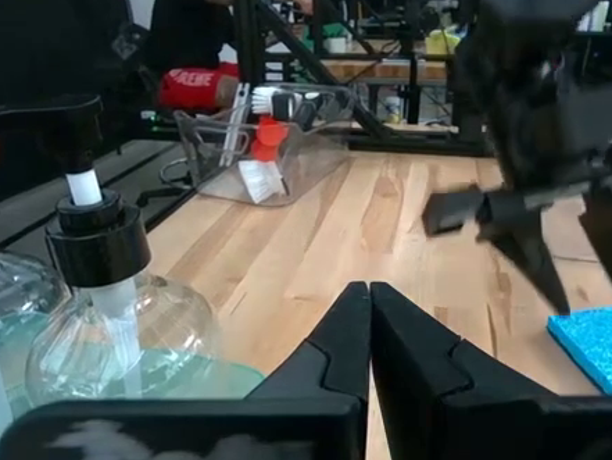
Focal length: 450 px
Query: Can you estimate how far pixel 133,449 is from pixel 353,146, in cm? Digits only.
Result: 74.9
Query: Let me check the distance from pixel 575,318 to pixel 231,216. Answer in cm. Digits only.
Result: 37.7
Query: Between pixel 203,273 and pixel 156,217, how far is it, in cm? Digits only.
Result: 15.1
